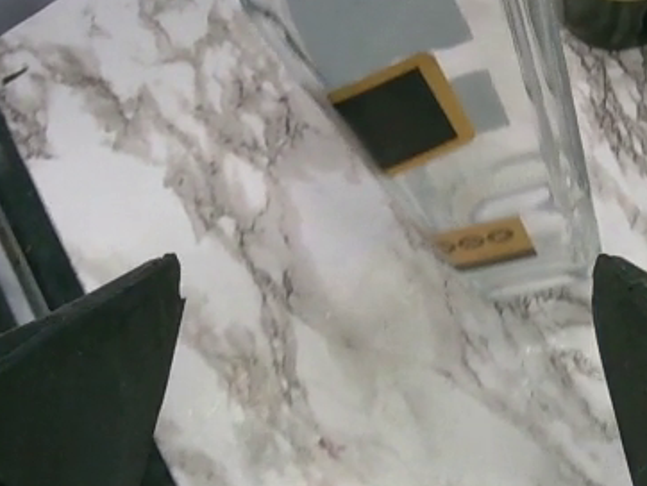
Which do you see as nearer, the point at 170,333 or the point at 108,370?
the point at 108,370

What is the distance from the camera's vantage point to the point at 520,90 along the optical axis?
167 millimetres

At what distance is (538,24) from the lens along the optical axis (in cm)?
15.9

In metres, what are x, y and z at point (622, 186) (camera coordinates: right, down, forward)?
(0.159, -0.030, 0.356)

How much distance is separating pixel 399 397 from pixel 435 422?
0.022 metres

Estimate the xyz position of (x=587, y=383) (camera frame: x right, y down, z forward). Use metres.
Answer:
(0.128, 0.069, 0.334)

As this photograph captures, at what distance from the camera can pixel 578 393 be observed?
1.095 ft

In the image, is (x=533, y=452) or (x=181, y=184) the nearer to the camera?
(x=533, y=452)

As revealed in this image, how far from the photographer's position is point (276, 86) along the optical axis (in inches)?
17.09

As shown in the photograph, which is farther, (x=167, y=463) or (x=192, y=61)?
(x=192, y=61)

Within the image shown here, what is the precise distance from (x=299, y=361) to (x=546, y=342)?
128 millimetres

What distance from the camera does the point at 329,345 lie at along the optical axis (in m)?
0.377

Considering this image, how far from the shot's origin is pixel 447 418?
349 millimetres

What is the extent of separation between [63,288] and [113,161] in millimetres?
81

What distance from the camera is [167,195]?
0.432m

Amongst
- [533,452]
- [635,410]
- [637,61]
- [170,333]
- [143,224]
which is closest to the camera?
[635,410]

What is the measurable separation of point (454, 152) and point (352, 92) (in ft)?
0.123

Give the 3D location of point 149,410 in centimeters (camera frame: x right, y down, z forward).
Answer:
(-3.2, 3.1, 14.0)

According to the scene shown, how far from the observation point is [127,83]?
466 millimetres

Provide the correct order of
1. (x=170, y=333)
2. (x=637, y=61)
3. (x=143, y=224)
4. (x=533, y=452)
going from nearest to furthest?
1. (x=170, y=333)
2. (x=533, y=452)
3. (x=637, y=61)
4. (x=143, y=224)

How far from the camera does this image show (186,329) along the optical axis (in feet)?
1.319

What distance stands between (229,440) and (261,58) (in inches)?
8.99
